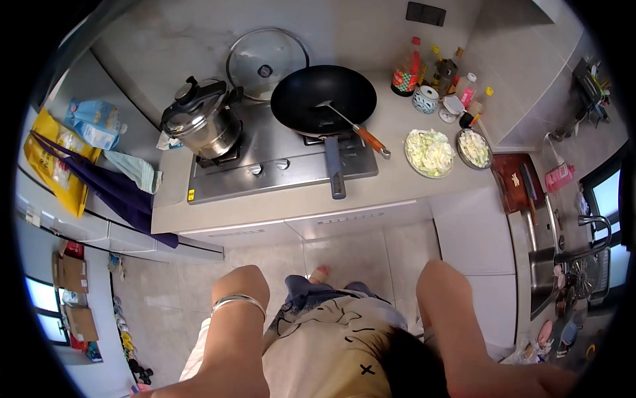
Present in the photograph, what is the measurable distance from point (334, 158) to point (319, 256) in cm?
112.2

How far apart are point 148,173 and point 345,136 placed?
86.6 cm

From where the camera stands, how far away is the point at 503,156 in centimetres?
65.6

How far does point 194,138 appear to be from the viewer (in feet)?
1.717

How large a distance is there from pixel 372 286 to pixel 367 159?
3.709ft

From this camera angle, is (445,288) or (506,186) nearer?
(445,288)

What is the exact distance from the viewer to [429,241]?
1.459 meters

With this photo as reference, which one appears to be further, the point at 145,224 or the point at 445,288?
the point at 145,224

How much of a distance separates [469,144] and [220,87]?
88.3 centimetres

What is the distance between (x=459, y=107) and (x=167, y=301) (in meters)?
2.610

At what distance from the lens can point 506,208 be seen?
59.5 centimetres

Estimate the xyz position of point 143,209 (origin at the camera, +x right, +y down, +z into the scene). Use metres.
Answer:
(-0.780, 0.038, 0.602)

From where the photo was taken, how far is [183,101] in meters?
0.451

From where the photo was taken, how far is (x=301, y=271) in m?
1.414

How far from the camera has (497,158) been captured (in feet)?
2.142

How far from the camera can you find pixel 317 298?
1.513ft

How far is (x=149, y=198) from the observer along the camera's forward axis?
675 millimetres

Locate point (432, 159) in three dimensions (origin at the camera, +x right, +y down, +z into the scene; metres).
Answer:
(0.355, -0.136, 0.603)

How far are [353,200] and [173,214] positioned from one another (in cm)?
71.3

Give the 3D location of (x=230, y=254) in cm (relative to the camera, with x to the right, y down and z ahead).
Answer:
(-76.3, 42.5, 144.9)
